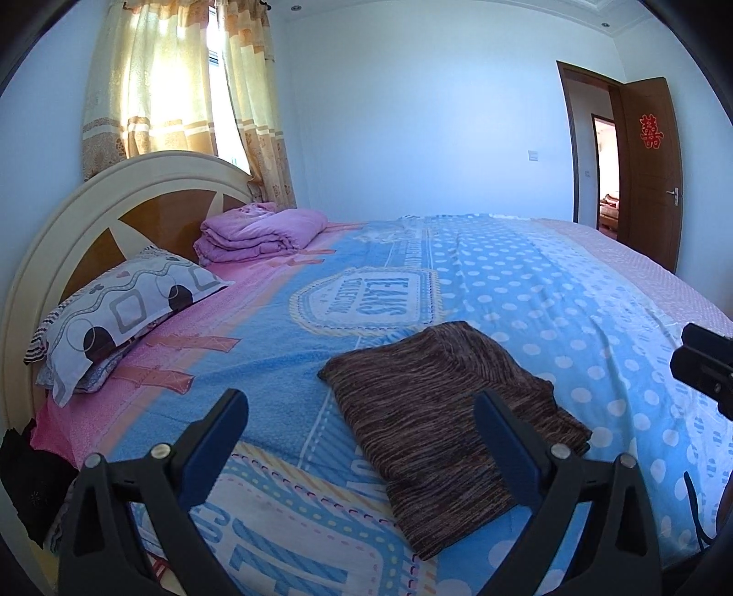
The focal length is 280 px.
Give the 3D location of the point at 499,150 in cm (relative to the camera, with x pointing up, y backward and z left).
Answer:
(137.1, -186.3, -119.7)

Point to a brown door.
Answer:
(651, 170)

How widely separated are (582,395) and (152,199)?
51.37 inches

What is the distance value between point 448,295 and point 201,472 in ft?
1.798

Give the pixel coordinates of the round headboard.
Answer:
(106, 202)

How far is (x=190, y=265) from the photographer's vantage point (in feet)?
2.242

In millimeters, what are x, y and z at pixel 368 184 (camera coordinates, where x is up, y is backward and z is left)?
(1111, -2257, -90)

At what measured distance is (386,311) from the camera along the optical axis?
525 mm

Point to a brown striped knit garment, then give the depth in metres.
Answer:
(449, 413), 0.253 metres

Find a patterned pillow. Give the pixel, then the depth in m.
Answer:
[124, 312], 0.445 m

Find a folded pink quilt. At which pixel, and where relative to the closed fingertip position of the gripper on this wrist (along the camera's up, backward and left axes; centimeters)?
[261, 234], offset (34.0, -89.2, 37.6)

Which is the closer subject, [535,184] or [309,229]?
[309,229]

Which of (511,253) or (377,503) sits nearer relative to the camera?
(377,503)

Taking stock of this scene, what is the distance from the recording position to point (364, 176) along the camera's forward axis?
7.311ft

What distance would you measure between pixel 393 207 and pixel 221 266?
1.702 metres

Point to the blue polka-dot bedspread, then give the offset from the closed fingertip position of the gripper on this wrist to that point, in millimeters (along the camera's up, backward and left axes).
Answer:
[573, 294], offset (75, -348, -469)

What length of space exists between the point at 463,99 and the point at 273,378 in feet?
8.282

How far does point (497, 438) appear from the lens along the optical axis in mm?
84

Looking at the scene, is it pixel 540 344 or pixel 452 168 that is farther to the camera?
pixel 452 168

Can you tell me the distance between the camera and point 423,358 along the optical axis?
33.8cm

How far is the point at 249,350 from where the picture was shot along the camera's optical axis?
1.438ft

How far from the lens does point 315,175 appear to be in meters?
2.305

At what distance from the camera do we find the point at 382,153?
82.95 inches
